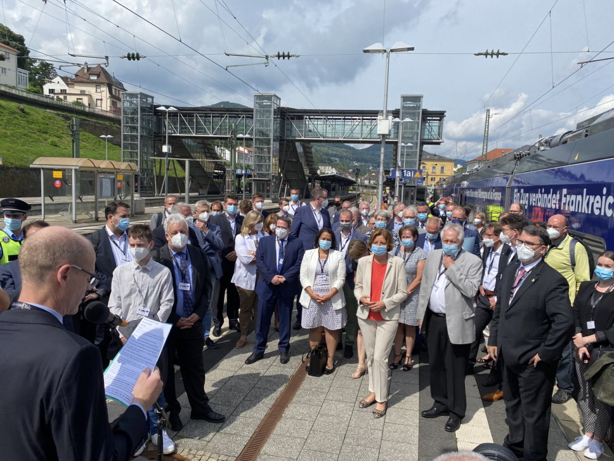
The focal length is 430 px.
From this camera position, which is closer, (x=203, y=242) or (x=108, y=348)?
(x=108, y=348)

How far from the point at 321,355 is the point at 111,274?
280 centimetres

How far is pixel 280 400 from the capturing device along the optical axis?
16.2 feet

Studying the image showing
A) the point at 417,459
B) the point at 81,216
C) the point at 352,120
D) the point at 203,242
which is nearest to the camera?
the point at 417,459

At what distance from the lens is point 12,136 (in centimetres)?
4000

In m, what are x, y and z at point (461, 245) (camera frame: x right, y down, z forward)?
(1.67, 0.16, 4.66)

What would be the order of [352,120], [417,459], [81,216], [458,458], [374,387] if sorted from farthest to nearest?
[352,120]
[81,216]
[374,387]
[417,459]
[458,458]

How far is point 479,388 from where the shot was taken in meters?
5.48

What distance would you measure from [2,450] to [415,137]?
46.0 m

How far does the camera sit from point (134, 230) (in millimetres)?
4211

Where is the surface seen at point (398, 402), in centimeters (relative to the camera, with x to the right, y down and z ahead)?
(106, 200, 503)

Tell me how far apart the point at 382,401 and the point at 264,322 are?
6.69ft

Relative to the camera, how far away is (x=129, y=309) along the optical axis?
160 inches

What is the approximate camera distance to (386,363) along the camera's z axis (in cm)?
473

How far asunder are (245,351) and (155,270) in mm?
2710

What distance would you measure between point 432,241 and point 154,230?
13.0 ft

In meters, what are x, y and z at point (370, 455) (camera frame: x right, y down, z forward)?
(0.58, 2.05, 3.94)

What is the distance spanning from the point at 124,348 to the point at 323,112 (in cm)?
4767

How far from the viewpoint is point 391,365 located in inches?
235

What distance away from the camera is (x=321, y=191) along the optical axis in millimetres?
8484

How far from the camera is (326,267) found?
563cm

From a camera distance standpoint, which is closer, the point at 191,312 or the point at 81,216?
the point at 191,312
